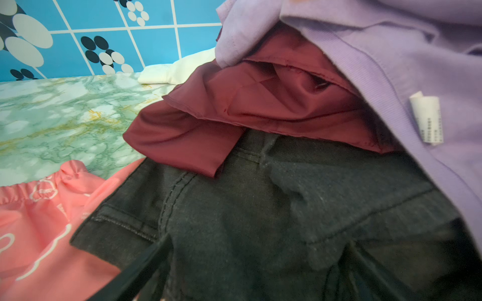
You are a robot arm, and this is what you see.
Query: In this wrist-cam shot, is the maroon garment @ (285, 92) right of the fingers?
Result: Yes
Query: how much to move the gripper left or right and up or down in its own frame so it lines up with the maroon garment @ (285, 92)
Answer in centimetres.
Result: Right by 2.6 centimetres and up by 6.4 centimetres
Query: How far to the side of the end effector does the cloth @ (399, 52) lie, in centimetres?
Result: Right by 8.3 centimetres
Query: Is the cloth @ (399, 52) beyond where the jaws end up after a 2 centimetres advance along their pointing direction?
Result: Yes
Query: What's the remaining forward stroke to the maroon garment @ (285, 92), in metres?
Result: Approximately 0.072 metres
